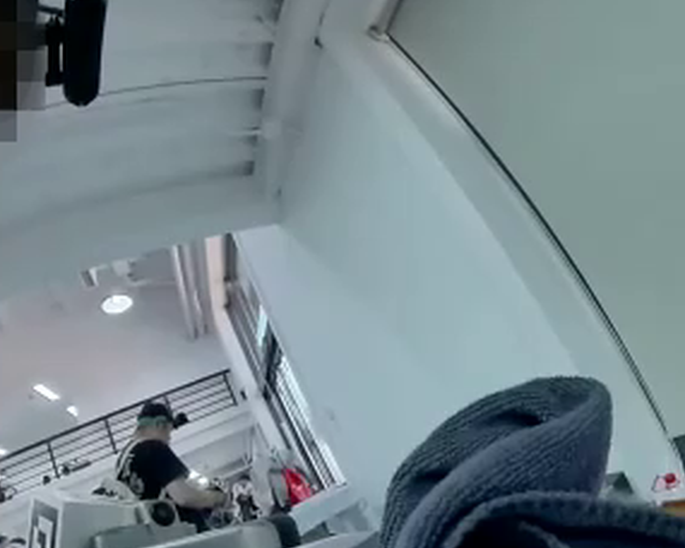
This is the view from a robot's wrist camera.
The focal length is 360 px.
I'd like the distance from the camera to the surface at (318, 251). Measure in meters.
About 2.073 meters

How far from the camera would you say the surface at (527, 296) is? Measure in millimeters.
About 865 millimeters

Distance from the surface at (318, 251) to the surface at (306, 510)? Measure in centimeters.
About 141.2 centimeters

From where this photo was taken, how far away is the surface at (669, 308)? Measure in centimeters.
About 68.8 centimeters

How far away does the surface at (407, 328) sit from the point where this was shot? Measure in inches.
About 56.2 inches

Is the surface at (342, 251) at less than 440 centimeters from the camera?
Yes

